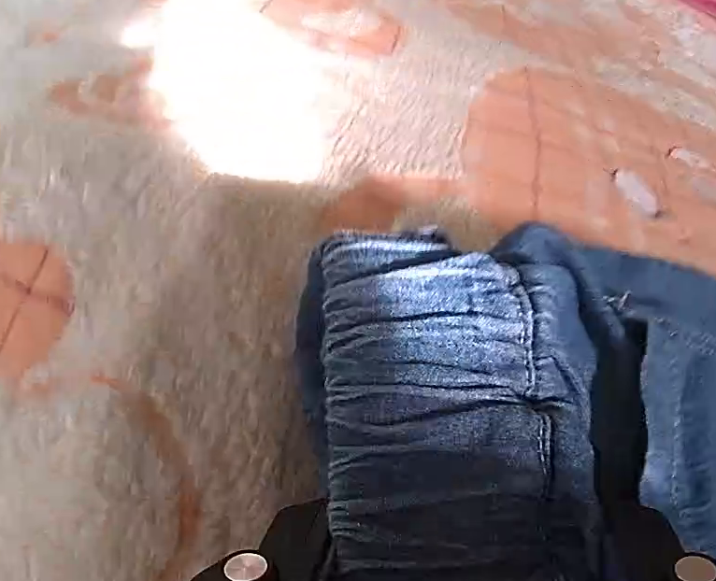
From the viewpoint of this photo, the point at <418, 573> is 88 millimetres away.
From the lens, the point at <477, 32> is about 340 millimetres away.
The depth of the point at <402, 209> is 205 millimetres.
The camera sees the point at <352, 382> at a depth of 111 millimetres.
Looking at the point at <85, 180> and the point at <217, 353>, what sits nearer the lens is the point at <217, 353>.
From the viewpoint of this photo, the point at <227, 432> is 138 millimetres away.
Taking depth into account, the point at <418, 573> and the point at <477, 32> are 337 millimetres apart.
The estimated distance from the point at <402, 209> to the point at <227, 432> is 105 millimetres.
